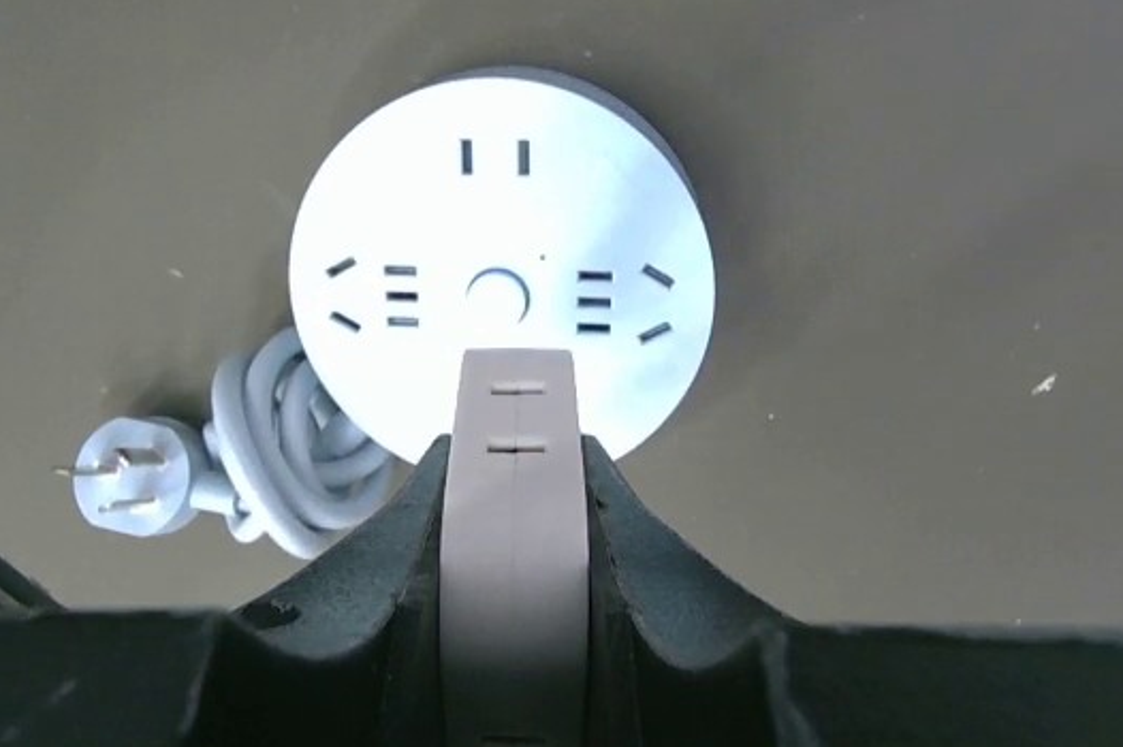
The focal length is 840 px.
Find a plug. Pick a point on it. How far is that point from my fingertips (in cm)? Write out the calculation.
Where the fingertips would meet: pixel (521, 449), depth ≈ 14.9 cm
Plug: pixel (137, 472), depth ≈ 24.4 cm
Forward = object depth - fingertip depth = 24.4 - 14.9 = 9.5 cm
Right of the fingertips ≈ -11.5 cm
Down from the fingertips ≈ 2.0 cm
Straight-line distance = √(forward² + right² + down²) = √(9.5² + (-11.5)² + 2.0²) = 15.0 cm
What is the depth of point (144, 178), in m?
0.230
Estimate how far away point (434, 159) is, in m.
0.185
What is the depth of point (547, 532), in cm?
9.7
